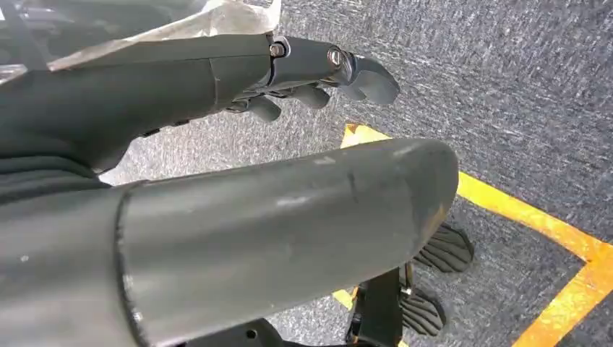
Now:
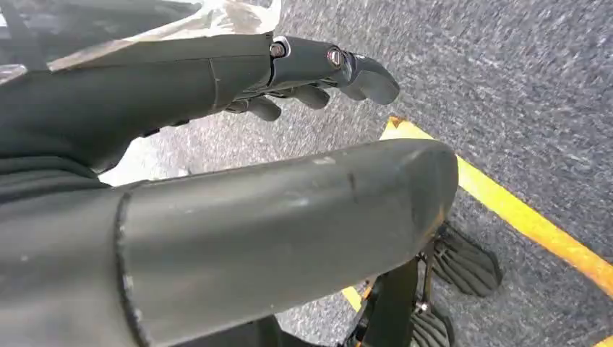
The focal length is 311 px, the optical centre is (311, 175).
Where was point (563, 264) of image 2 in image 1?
[520, 227]
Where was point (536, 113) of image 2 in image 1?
[470, 99]
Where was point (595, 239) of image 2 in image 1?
[540, 199]
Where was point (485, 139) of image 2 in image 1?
[433, 129]
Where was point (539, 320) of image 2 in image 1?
[512, 281]
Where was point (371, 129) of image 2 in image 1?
[331, 138]
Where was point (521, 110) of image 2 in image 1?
[457, 98]
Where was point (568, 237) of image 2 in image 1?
[519, 202]
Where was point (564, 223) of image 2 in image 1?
[514, 190]
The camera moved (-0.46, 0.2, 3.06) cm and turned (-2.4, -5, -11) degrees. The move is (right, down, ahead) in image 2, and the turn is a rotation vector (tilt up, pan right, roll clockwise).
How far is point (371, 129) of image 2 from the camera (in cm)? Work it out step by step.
In image 1: (331, 138)
Lens distortion: small
Without the rotation = (331, 138) rotated by (2.4, 5, 11) degrees = (367, 132)
Disparity in x = 367 - 371 = -4 px, too small to triangulate
Estimated depth ~ 70.6 cm
